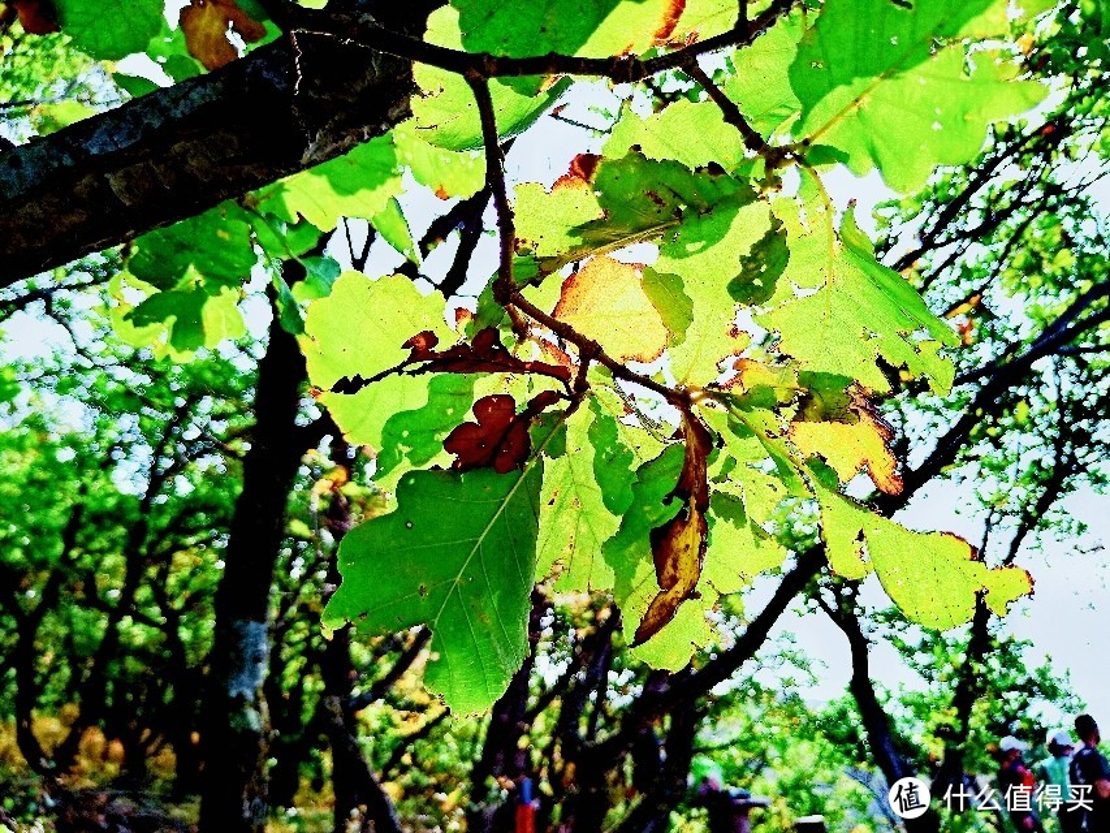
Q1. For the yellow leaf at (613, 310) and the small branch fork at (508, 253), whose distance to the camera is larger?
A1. yellow leaf

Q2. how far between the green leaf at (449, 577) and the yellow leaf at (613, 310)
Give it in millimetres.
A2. 167

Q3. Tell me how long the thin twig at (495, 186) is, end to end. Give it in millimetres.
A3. 95

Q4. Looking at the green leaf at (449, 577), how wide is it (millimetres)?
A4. 100

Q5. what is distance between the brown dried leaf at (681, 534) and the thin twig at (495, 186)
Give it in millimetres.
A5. 180

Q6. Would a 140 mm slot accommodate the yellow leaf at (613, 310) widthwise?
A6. Yes

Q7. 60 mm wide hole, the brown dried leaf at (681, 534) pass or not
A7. Yes

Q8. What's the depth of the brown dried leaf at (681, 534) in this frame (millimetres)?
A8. 458

